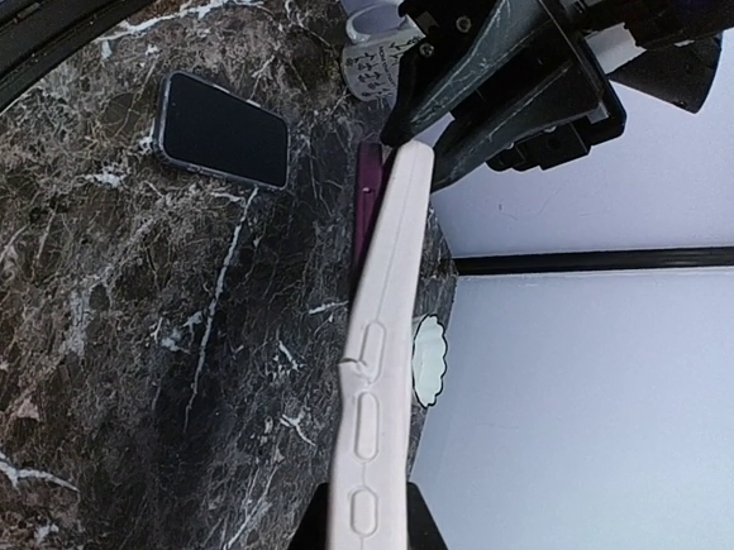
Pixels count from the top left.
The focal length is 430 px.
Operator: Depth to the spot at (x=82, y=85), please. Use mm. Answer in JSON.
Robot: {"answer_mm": 222}
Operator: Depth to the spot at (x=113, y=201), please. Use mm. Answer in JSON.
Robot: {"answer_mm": 249}
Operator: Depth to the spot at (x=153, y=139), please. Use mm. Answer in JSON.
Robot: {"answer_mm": 275}
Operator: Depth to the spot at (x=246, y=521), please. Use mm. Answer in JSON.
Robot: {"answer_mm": 337}
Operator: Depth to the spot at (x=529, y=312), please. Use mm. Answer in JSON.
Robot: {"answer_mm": 815}
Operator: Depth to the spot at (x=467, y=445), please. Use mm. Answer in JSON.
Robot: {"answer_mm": 691}
